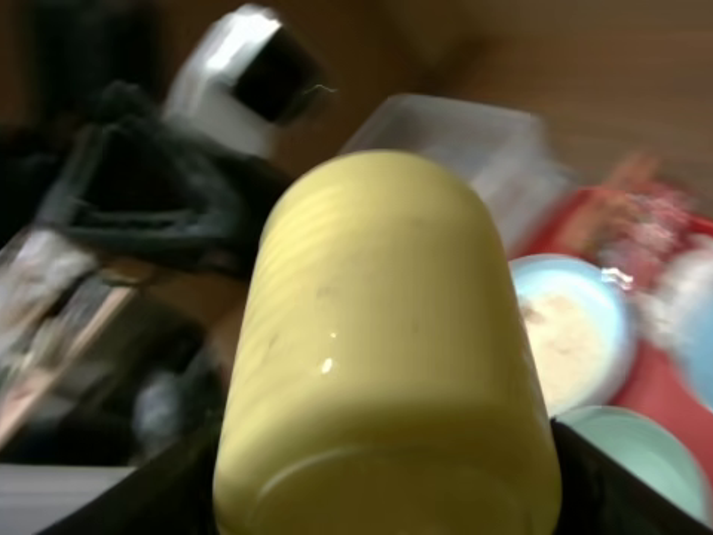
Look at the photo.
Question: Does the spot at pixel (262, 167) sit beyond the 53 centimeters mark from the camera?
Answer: No.

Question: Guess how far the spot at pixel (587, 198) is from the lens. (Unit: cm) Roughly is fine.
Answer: Around 52 centimeters.

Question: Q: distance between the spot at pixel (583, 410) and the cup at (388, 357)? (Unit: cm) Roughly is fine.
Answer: Estimated: 38 centimeters.

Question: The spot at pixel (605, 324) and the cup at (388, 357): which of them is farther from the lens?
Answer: the spot at pixel (605, 324)

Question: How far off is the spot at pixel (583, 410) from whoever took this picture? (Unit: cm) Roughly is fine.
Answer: Roughly 39 centimeters from the viewpoint.

